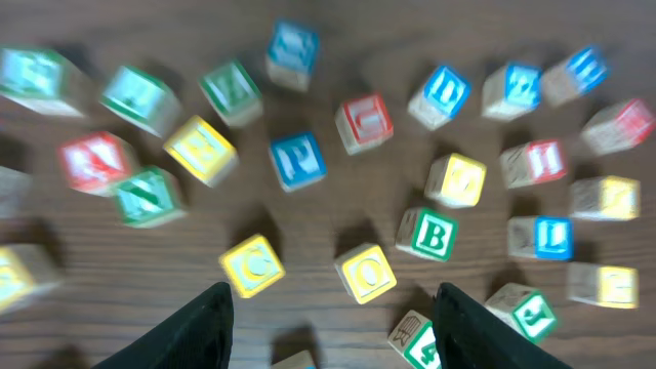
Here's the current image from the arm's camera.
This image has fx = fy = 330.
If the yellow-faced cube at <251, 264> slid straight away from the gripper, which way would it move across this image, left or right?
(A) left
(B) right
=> (A) left
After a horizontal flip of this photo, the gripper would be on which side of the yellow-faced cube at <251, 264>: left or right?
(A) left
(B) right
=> (A) left
